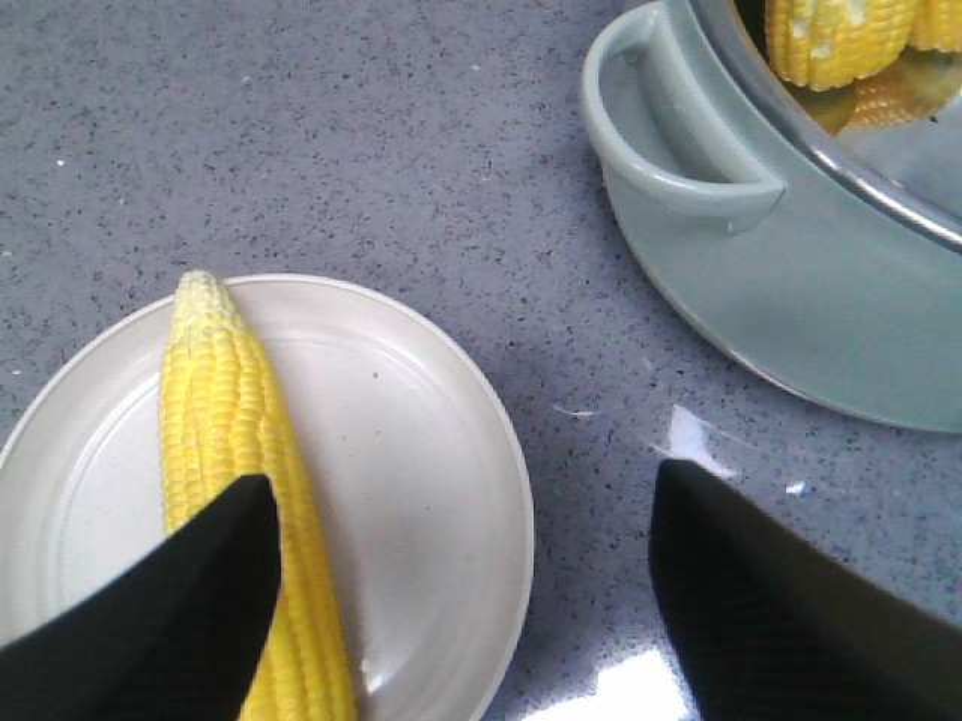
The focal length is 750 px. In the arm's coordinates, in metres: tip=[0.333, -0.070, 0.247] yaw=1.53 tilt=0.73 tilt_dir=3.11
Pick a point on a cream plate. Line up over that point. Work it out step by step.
Cream plate: pixel (409, 443)
Spot straight below the gripper: (457, 568)
Error right in the image: about -0.019 m
Error up in the image: about 0.045 m
Image right, in the arm's axes = (cos(yaw), sin(yaw)) = (cos(1.53), sin(1.53)) = (0.041, 0.999)
Image up, in the arm's axes = (-sin(yaw), cos(yaw)) = (-0.999, 0.041)
Move = error right * image right + error up * image up = -0.019 * (0.041, 0.999) + 0.045 * (-0.999, 0.041) = (-0.046, -0.017) m
New position = tip + move = (0.333, -0.070) + (-0.046, -0.017) = (0.287, -0.087) m
Length of the move = sqrt((-0.046)^2 + (-0.017)^2) = 0.049 m
Lined up before moving (within 0.02 m)? 0.049 >= 0.02, so no
